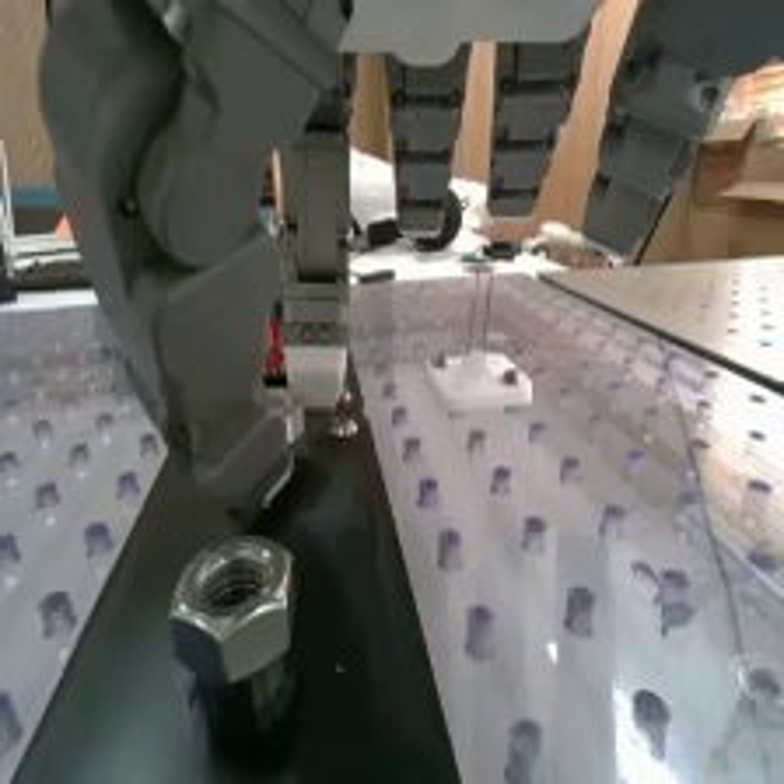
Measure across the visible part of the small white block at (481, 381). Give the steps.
True size ≈ 4.1 cm
Edge pixels: (432, 381), (530, 381)
Size in pixels = 530 − 432 = 98 px
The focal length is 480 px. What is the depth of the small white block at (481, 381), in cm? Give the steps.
Depth = focal length × true size ÷ size in pixels = 480 × 4.1 ÷ 98 = 20.1 cm
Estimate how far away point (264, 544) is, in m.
0.087
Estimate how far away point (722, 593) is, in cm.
11.1
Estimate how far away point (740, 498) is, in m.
0.142
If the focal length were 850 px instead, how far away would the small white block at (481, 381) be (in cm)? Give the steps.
Depth = focal length × true size ÷ size in pixels = 850 × 4.1 ÷ 98 = 35.6 cm
